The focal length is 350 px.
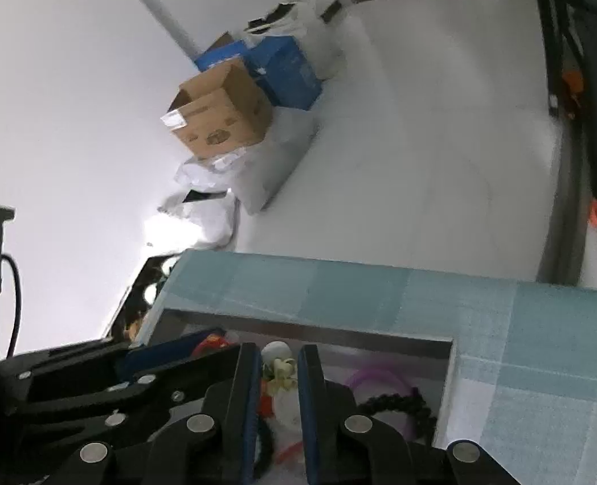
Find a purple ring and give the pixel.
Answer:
[376,374]

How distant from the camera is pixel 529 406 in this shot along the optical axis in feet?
0.451

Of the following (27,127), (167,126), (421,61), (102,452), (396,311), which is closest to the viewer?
(102,452)

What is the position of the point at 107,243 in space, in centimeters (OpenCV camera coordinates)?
(-58.0, -0.4, 96.3)

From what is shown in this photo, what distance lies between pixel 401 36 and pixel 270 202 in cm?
104.9

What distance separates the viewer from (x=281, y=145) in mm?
1034

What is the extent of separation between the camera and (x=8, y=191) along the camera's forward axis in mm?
697

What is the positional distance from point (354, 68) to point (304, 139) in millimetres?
522

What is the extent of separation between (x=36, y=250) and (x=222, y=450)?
3.295ft

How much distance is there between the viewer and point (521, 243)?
60.8 cm

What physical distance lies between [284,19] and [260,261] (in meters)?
1.208

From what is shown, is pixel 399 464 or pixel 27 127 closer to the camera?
pixel 399 464

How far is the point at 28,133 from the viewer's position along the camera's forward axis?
2.371 ft

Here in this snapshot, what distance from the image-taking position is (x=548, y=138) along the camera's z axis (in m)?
0.703

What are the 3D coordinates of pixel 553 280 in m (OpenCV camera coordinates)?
(0.473, 0.062, 0.521)

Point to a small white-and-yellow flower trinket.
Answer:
(279,364)

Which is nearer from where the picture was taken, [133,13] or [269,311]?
[269,311]

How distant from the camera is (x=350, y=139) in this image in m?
1.052

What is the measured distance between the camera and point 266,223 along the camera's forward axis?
998 millimetres

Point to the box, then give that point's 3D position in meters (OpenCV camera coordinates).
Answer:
[327,336], at (0.014, 0.045, 0.164)
